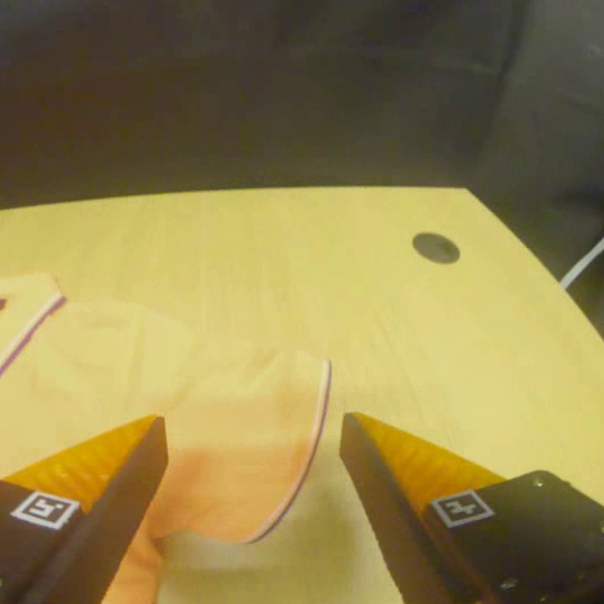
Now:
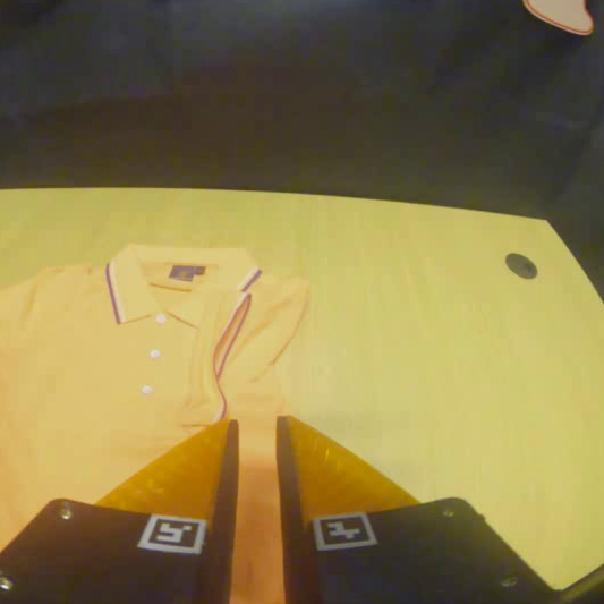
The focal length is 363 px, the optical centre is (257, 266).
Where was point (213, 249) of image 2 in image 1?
[18, 277]
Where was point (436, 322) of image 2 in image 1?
[302, 347]
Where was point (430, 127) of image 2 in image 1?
[282, 88]
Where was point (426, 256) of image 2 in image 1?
[293, 254]
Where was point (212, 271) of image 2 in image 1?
[11, 303]
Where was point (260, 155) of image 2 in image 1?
[82, 156]
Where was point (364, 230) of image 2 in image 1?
[209, 230]
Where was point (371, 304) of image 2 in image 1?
[201, 330]
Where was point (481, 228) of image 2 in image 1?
[377, 208]
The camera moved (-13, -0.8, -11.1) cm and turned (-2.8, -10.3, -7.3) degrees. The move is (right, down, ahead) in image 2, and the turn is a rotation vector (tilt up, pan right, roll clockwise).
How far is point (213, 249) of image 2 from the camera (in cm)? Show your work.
Same point in image 1: (18, 277)
Lens distortion: too large to triangulate
Estimated depth ≈ 47.6 cm
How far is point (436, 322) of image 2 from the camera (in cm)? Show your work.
Same point in image 1: (302, 347)
Lens distortion: too large to triangulate
Estimated depth ≈ 37.5 cm
